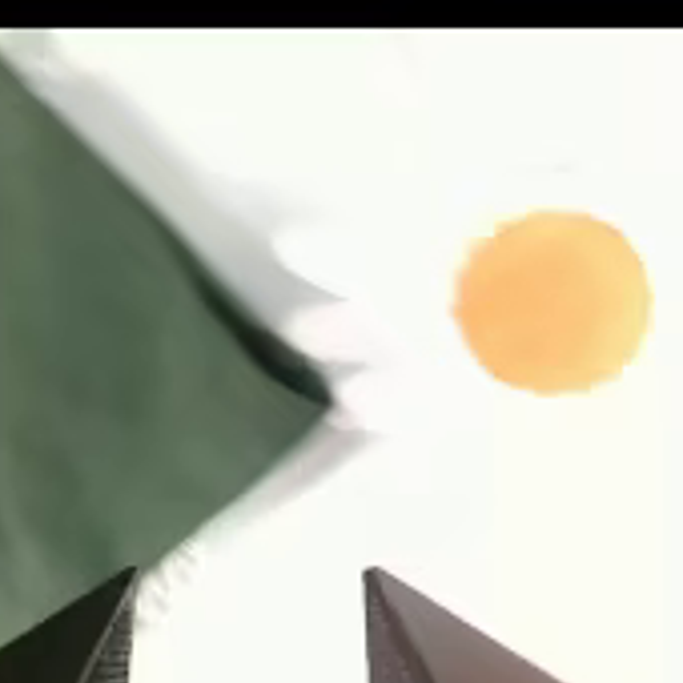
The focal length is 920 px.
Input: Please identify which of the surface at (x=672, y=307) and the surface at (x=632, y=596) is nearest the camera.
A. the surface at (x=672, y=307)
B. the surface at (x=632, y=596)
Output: A. the surface at (x=672, y=307)
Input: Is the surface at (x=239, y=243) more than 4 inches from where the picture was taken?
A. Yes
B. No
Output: A. Yes
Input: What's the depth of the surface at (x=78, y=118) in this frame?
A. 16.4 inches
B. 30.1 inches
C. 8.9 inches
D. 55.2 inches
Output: C. 8.9 inches
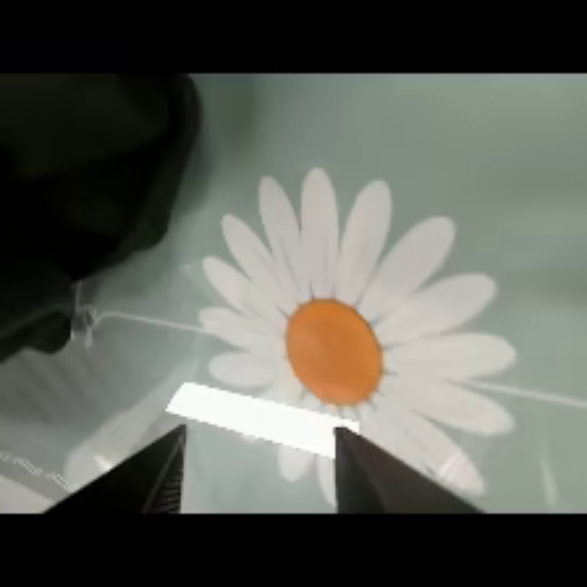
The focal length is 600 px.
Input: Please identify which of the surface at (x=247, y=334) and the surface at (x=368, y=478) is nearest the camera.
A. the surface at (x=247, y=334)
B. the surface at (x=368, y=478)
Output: B. the surface at (x=368, y=478)
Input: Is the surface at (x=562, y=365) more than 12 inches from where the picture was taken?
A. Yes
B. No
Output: B. No
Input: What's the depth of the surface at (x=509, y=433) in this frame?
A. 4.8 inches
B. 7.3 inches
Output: B. 7.3 inches
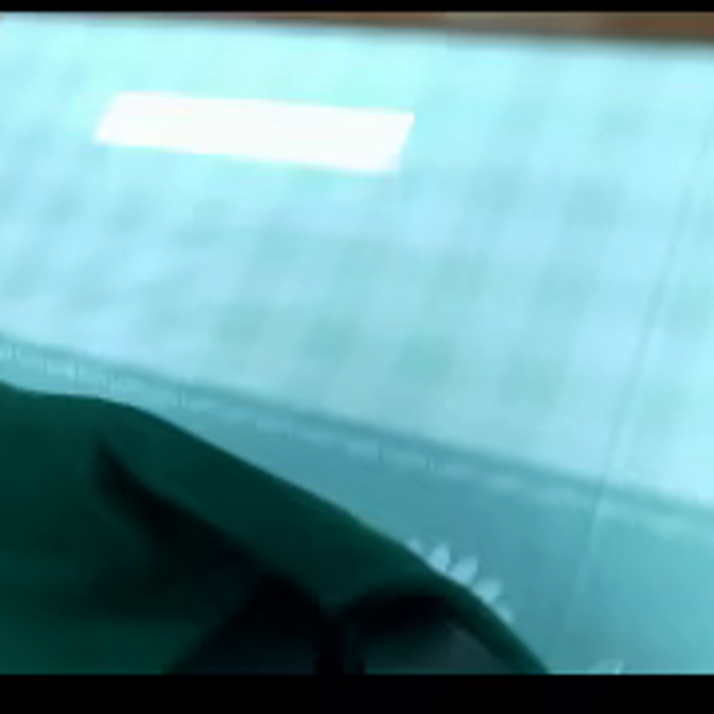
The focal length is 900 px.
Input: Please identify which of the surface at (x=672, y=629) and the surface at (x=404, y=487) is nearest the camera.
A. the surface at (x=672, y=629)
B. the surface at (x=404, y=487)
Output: A. the surface at (x=672, y=629)
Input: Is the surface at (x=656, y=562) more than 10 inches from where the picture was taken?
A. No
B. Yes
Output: B. Yes
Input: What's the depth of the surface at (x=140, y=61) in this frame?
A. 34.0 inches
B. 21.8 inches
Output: A. 34.0 inches
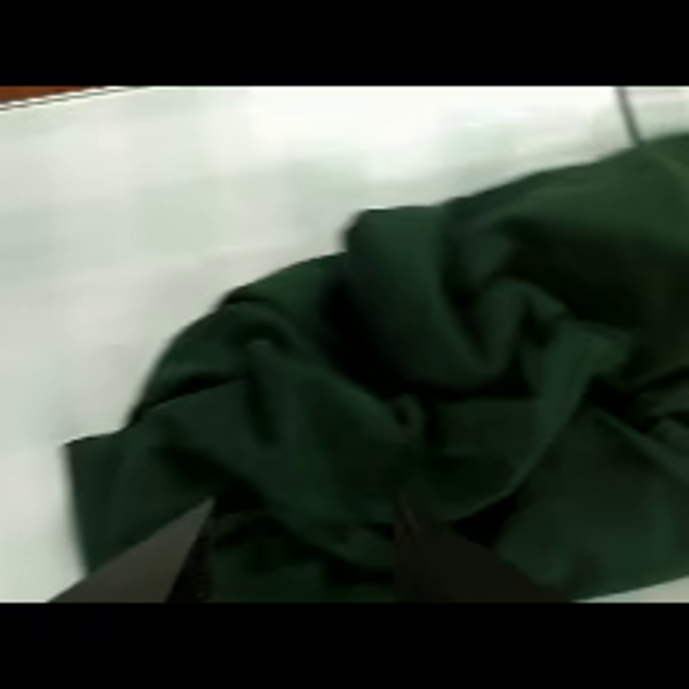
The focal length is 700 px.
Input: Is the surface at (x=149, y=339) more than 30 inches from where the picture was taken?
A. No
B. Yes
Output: A. No
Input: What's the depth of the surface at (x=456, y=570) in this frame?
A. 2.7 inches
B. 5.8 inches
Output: B. 5.8 inches
